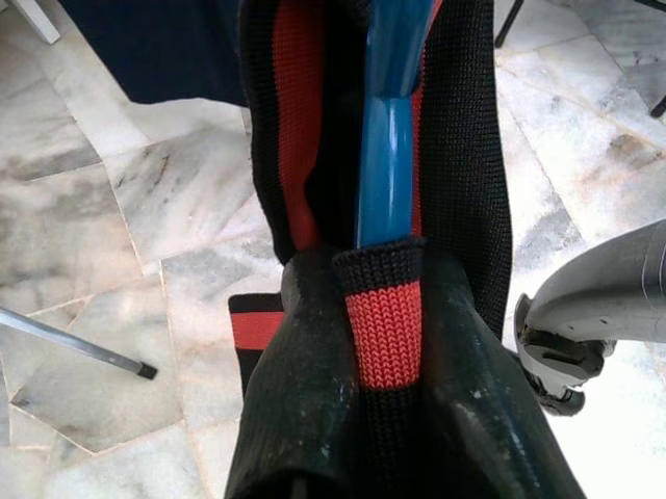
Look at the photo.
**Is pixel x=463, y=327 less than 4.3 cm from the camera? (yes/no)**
no

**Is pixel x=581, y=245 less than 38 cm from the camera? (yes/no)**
no

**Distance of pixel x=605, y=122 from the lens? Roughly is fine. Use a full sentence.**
The distance between the lens and pixel x=605, y=122 is 103 cm.

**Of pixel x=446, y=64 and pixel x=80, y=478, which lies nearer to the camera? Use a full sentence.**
In this photo, of pixel x=446, y=64 and pixel x=80, y=478, the one closer to the camera is pixel x=446, y=64.

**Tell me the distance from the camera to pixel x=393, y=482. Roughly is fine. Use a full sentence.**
Pixel x=393, y=482 has a depth from the camera of 6 cm.

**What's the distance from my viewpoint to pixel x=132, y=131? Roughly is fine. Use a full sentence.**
The camera's distance to pixel x=132, y=131 comes out to 105 cm.

